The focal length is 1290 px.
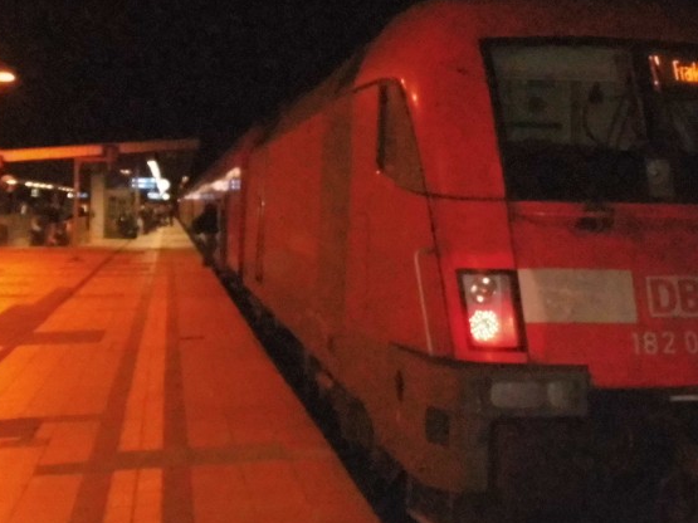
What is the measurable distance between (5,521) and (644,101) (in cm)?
430

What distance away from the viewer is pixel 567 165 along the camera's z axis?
6.22 meters

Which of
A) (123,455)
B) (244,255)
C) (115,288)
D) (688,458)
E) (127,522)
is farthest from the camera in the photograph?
(115,288)

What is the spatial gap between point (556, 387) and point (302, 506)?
266 cm

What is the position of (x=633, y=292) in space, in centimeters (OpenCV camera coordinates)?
(133, 15, 595)

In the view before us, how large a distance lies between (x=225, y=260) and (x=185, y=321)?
4860mm

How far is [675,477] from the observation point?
5.86m

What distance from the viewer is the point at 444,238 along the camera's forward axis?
596cm

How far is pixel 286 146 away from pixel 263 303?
3.55 metres

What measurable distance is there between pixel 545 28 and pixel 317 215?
3.26m

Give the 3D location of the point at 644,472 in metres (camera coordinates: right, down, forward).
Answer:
(1.36, 0.97, 5.89)

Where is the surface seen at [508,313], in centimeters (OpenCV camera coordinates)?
(73, 24, 584)

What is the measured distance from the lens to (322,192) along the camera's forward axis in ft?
30.0

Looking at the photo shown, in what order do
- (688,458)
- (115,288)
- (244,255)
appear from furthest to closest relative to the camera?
1. (115,288)
2. (244,255)
3. (688,458)

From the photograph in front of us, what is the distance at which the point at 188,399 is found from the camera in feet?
39.4

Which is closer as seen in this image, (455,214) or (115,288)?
(455,214)

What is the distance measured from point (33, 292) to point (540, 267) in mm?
19453

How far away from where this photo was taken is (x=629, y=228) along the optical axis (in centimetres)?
605

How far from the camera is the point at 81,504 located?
8.00 m

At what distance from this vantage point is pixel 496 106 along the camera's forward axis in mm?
6262

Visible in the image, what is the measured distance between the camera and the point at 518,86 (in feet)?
21.1

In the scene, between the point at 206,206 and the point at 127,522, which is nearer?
the point at 127,522

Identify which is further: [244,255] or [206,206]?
[206,206]
